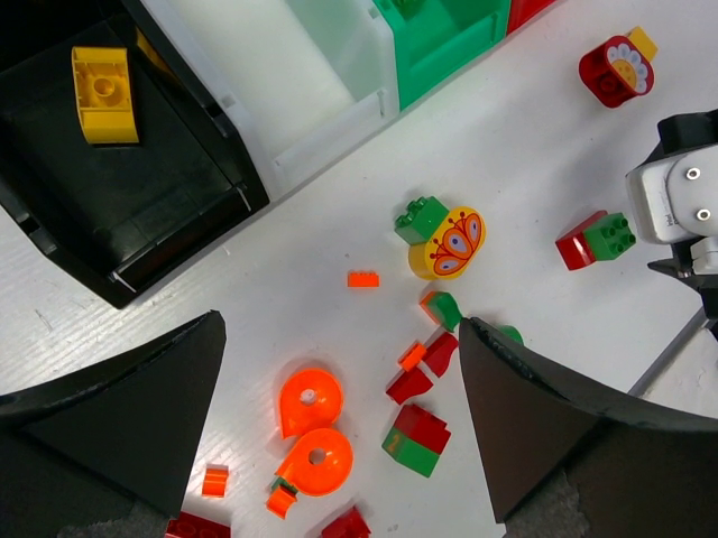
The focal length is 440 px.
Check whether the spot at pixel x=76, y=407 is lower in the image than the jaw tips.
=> Yes.
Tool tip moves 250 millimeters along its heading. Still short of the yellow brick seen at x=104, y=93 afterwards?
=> No
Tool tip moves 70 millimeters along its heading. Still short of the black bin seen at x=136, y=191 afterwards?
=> Yes
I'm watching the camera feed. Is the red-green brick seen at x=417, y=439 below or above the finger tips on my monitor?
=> In the image, the red-green brick seen at x=417, y=439 is below the finger tips.
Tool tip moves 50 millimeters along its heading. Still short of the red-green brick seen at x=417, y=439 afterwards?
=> No
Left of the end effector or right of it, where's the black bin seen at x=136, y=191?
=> That's left.
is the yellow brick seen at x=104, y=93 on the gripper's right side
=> No
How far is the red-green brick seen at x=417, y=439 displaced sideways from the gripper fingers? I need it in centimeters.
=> I'd say 5.1 centimeters to the right.
